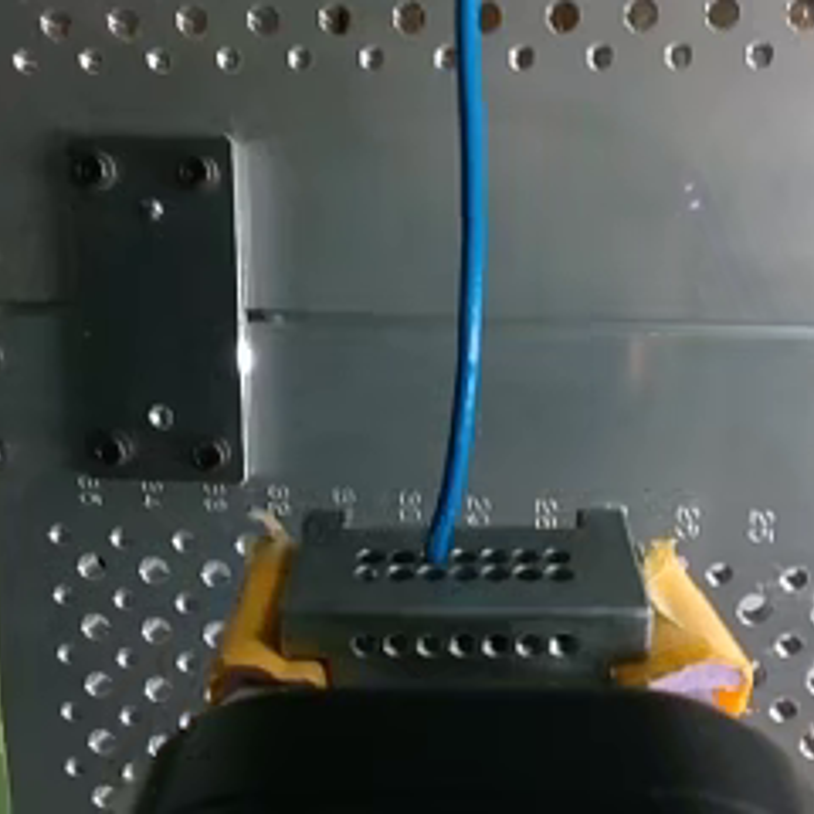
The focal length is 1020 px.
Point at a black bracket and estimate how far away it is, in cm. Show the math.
Position in the image: (154, 306)
Edge pixels: (150, 137), (150, 479)
Size in the image = 479 - 137 = 342 px
Physical size ~ 9.8 cm
Distance = focal length * physical size / size in the image = 1020 * 9.8 / 342 = 29.2 cm
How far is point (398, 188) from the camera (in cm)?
28.1
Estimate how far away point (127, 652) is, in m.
0.33
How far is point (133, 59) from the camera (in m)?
0.28
